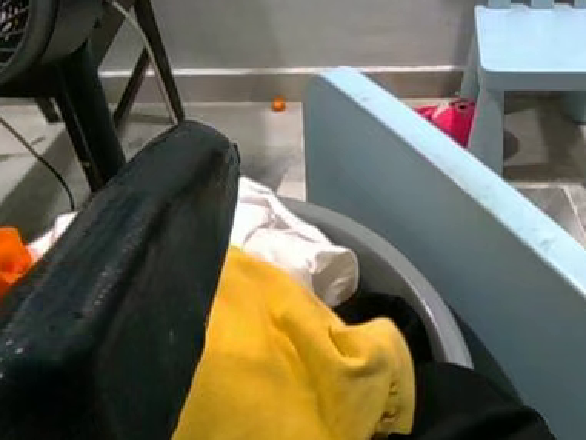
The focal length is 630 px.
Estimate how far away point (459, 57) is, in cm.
149.7
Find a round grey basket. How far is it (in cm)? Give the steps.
Pixel: (411, 294)
Edges: (367, 292), (402, 256)
Size in pixels = √((402 − 367)² + (292 − 256)²) = 50 px
Actual size ≈ 3.4 cm
Distance from the camera = focal length × actual size / size in pixels = 630 × 3.4 / 50 = 42.8 cm
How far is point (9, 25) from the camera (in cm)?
54.3
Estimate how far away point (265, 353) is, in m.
0.26
